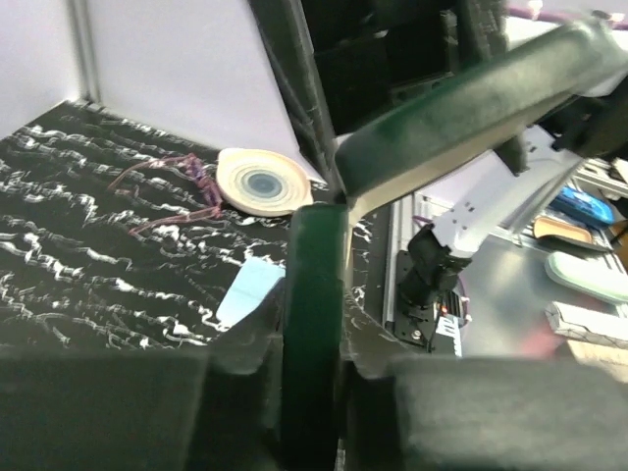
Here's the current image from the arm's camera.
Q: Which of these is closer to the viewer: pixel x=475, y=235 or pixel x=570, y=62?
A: That's pixel x=570, y=62.
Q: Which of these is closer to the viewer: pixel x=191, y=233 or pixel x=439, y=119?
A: That's pixel x=439, y=119.
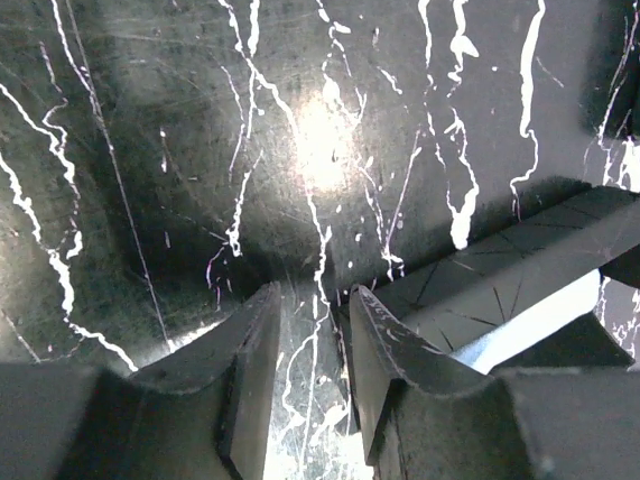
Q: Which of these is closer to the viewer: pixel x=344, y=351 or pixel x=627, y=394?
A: That's pixel x=627, y=394.
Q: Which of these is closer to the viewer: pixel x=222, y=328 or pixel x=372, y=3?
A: That's pixel x=222, y=328.
